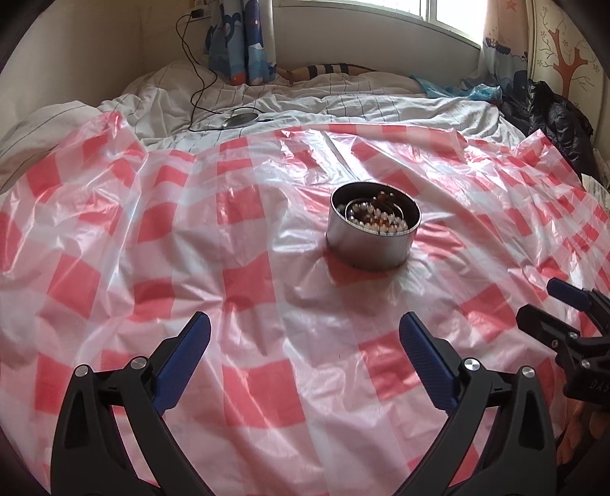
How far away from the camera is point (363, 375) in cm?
15.8

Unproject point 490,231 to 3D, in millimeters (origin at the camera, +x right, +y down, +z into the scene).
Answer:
(241, -22, 231)

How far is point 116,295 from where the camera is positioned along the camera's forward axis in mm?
198

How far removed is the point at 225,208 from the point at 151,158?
239mm

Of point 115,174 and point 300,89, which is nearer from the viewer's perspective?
point 115,174

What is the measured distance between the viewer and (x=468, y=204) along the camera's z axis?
11.35 inches

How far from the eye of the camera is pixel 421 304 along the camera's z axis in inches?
7.69

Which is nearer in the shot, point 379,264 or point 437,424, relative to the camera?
point 437,424

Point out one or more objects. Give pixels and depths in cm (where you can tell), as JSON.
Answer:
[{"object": "white striped duvet", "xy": [343, 103], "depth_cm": 61.9}, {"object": "round metal tin", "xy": [372, 248], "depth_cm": 20.9}, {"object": "red-and-white checked plastic sheet", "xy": [244, 290], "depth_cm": 21.7}, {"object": "black jacket", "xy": [549, 111]}]

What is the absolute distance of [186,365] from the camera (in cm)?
8.2

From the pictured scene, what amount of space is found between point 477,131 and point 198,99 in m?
0.96

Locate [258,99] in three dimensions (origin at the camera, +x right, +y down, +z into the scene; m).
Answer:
(-0.140, -0.469, 0.622)

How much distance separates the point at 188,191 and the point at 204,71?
65.2cm

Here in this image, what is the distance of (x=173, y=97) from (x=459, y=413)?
0.83 meters

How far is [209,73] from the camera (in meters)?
0.62

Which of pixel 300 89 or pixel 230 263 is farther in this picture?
pixel 300 89

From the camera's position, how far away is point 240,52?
595mm

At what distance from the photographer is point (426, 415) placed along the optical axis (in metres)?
0.13
